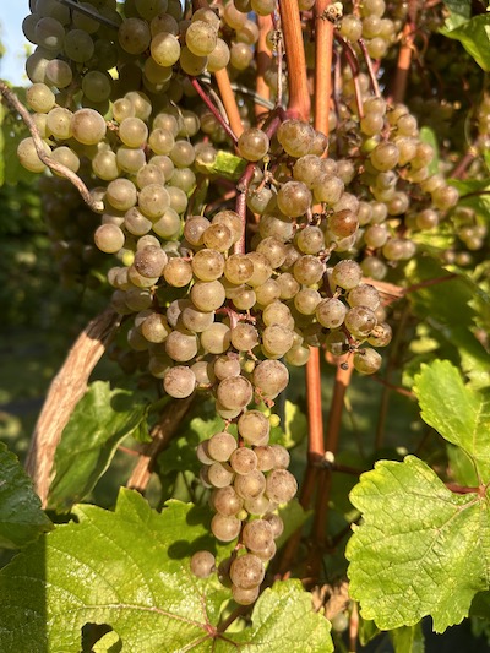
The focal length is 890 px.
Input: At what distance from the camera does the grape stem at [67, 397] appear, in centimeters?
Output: 39.3 cm
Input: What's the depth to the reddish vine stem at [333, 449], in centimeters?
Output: 43.3 cm
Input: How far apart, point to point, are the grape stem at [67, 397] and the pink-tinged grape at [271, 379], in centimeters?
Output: 11.8 cm
